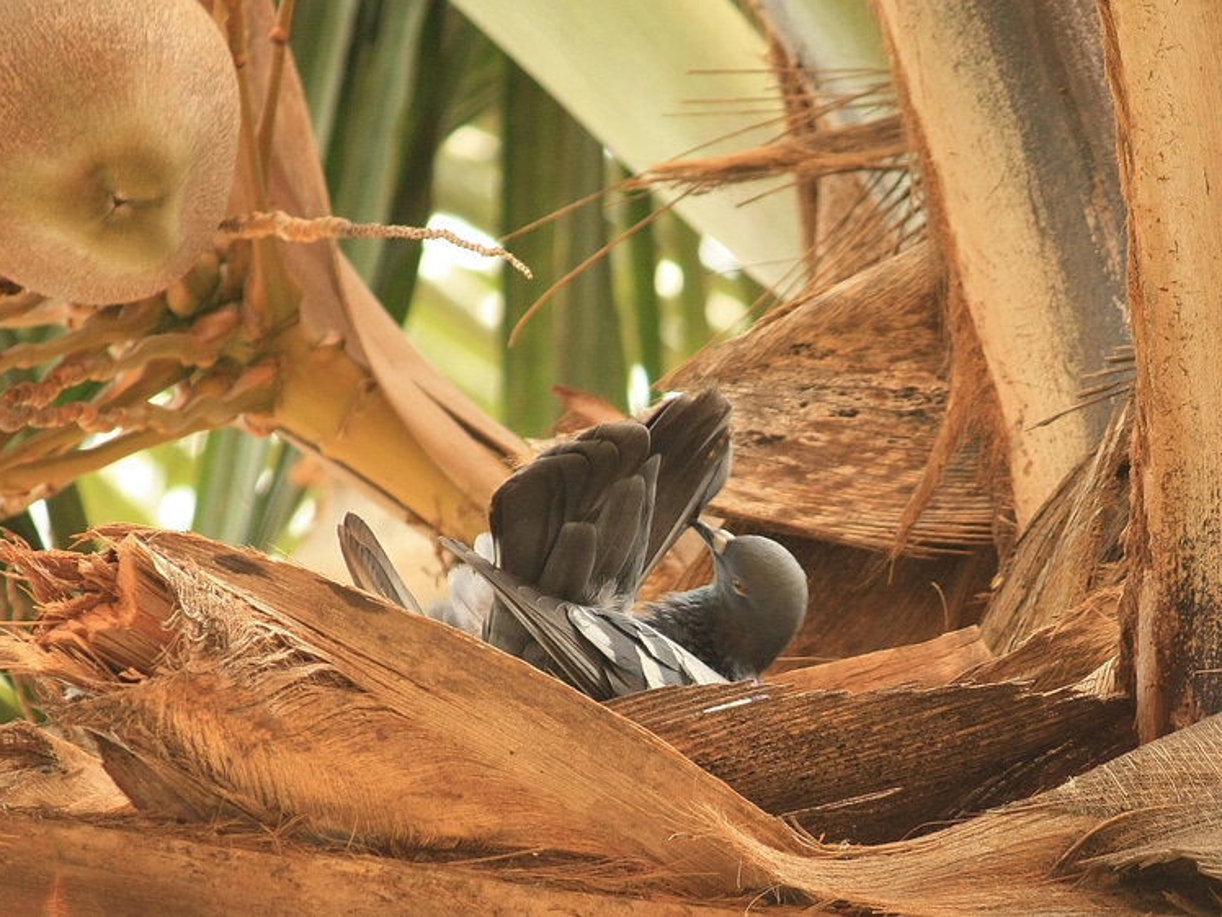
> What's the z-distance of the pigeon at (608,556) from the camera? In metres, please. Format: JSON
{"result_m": 1.42}
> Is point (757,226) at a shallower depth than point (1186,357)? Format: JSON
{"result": false}
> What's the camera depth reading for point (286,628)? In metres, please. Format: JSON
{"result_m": 1.12}
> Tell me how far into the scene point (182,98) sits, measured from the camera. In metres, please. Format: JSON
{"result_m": 1.23}
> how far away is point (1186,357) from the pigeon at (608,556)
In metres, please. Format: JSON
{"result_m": 0.39}
